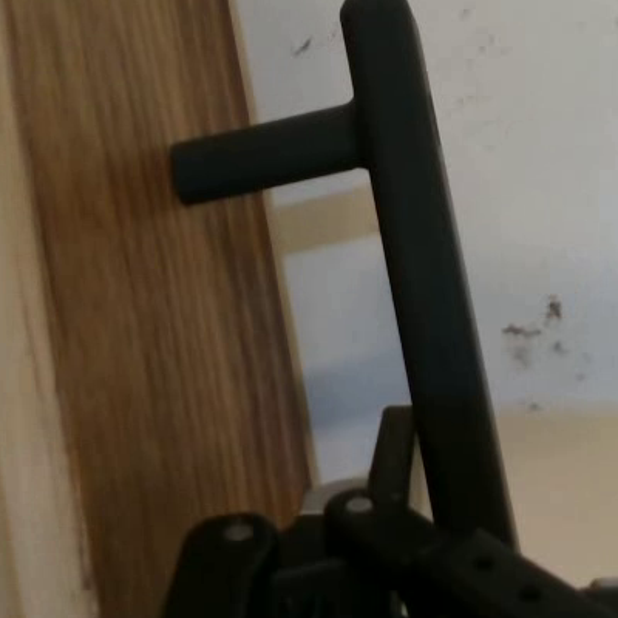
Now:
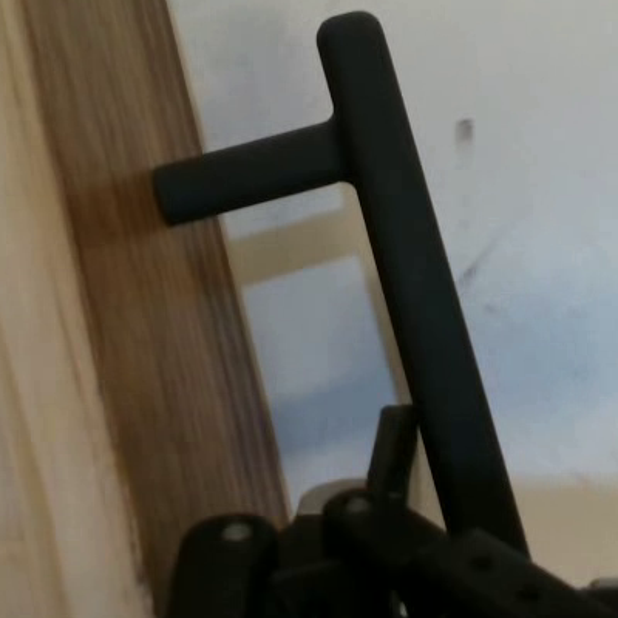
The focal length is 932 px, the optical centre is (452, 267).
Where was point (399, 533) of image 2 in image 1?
on the gripper
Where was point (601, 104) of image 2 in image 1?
out of view
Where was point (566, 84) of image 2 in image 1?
out of view
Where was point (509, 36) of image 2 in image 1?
out of view
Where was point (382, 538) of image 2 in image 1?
on the gripper
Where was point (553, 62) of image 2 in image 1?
out of view
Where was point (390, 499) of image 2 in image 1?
on the gripper
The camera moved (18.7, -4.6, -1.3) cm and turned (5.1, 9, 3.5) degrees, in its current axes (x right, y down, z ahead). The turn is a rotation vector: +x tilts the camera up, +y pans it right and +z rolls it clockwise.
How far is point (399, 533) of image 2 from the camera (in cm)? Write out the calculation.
Match in image 1: it moves with the camera, so can't triangulate
Depth by eye ≈ 12.3 cm
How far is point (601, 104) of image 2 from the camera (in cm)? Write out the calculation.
Match in image 1: out of view, so can't triangulate
Depth by eye ≈ 26.7 cm
